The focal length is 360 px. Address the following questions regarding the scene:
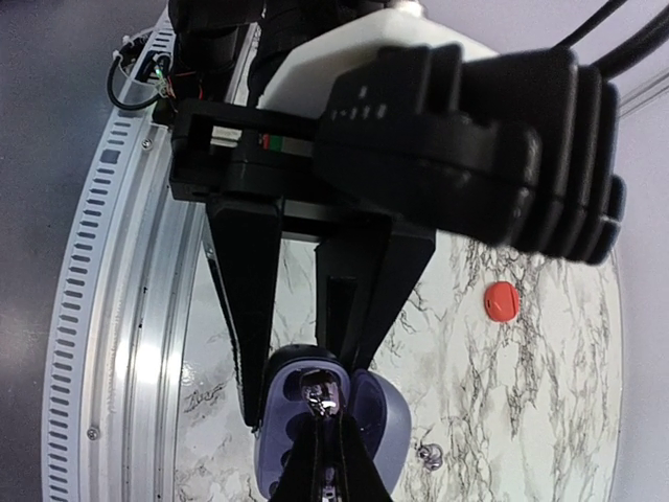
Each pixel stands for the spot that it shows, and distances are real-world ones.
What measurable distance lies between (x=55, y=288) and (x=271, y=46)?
0.282 meters

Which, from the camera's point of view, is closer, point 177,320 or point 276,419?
point 276,419

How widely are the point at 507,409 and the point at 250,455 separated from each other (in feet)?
0.999

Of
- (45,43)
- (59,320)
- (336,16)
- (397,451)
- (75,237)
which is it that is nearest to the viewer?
(397,451)

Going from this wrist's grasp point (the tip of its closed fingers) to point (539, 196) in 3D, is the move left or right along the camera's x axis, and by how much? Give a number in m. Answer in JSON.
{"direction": "right", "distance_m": 0.020}

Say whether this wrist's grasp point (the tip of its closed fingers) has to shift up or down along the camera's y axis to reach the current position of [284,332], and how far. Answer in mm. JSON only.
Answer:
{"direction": "down", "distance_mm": 23}

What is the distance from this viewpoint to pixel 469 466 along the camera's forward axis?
1.109ft

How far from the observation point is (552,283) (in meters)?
0.453

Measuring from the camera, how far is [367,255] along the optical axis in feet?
0.394

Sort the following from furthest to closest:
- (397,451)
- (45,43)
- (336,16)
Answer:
(45,43), (336,16), (397,451)

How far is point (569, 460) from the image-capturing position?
0.389 meters

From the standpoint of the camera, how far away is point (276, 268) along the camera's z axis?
0.334 ft

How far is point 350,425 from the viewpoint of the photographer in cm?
8.4

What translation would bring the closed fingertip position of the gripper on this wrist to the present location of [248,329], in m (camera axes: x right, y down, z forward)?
(-0.024, -0.028, 0.011)

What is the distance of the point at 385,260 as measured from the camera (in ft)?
0.368

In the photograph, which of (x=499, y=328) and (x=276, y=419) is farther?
(x=499, y=328)

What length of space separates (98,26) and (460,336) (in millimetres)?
578

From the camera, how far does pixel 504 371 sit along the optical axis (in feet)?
1.262

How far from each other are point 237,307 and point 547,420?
1.605ft

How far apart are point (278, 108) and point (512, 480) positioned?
48.9cm

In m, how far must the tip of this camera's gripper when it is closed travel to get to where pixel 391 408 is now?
0.019

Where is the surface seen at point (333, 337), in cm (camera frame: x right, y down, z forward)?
(0.3, 3.5, 14.2)

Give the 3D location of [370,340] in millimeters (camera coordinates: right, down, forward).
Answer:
(15, 31, 118)

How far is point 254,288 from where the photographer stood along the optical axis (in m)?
0.101

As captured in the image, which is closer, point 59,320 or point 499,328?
point 59,320

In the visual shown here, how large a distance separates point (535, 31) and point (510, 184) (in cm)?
65.4

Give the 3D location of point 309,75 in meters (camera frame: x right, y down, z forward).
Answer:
(-0.004, -0.039, 0.076)
